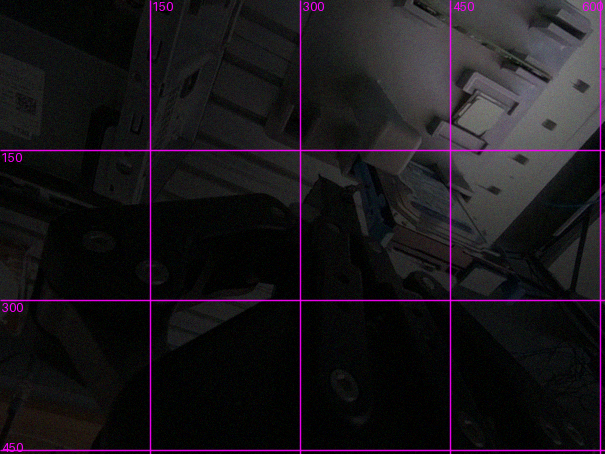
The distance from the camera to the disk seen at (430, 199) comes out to 30 cm.
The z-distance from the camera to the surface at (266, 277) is 11 cm.
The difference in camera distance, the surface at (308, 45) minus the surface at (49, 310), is 24 cm.
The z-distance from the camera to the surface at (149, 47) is 17 cm.
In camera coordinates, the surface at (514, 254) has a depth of 144 cm.
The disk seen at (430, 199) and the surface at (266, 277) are 22 cm apart.
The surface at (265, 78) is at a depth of 34 cm.
